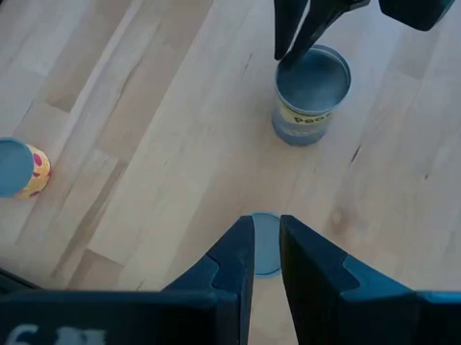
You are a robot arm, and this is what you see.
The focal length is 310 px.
Along the gripper's pointing direction, the silver-topped can seen at (312, 82) lies ahead of the fingertips by 19.6 cm.
For pointing at the silver-topped can seen at (312, 82), the required shift in the wrist image is up.
Centering the tool tip on the silver-topped can seen at (312, 82) calls for a sideways translation of 5.9 cm right.
